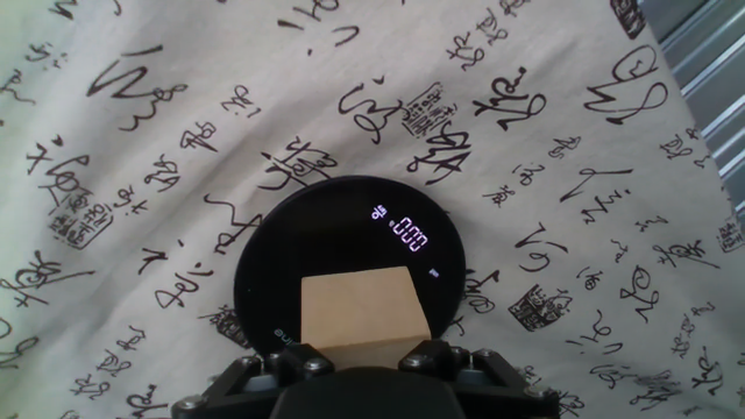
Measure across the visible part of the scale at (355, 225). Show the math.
Real size ≈ 13.7 cm
Edge pixels: (236, 273), (462, 250)
Size in the image = √((462 − 236)² + (273 − 250)²) = 227 px
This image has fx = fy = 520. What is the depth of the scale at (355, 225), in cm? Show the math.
Depth = focal length × real size ÷ size in the image = 520 × 13.7 ÷ 227 = 31.4 cm
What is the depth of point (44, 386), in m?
0.320
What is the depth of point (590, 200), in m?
0.360
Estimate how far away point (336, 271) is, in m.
0.317
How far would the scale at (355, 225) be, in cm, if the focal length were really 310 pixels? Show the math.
Depth = focal length × real size ÷ size in the image = 310 × 13.7 ÷ 227 = 18.7 cm
